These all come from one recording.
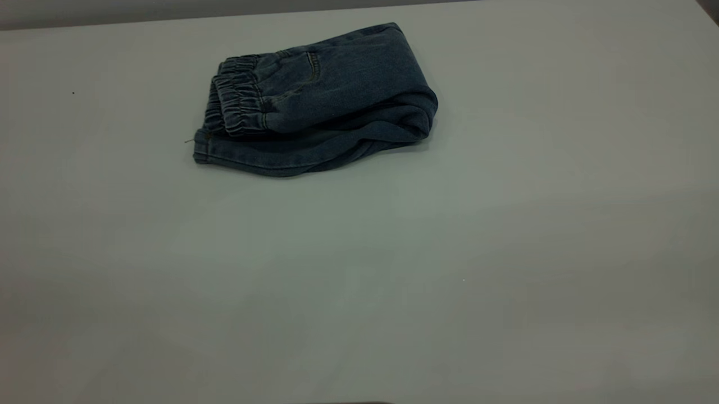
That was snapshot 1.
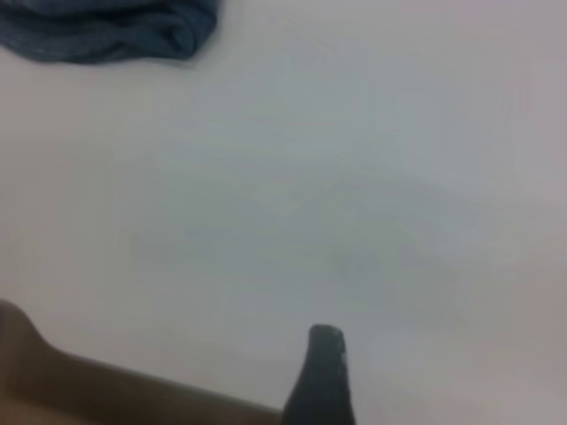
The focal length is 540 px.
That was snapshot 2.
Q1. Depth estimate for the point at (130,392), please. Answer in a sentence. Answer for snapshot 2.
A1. That's 388 mm.

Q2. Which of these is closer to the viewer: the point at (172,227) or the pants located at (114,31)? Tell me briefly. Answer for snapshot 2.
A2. The point at (172,227).

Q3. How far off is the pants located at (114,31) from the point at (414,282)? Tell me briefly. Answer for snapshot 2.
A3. Around 367 mm.

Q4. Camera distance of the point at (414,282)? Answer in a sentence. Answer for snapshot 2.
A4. The point at (414,282) sits about 419 mm away.

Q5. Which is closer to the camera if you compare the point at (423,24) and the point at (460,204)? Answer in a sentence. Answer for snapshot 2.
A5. The point at (460,204) is nearer.

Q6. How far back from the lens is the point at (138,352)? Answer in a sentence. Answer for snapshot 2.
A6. The depth is 400 mm.

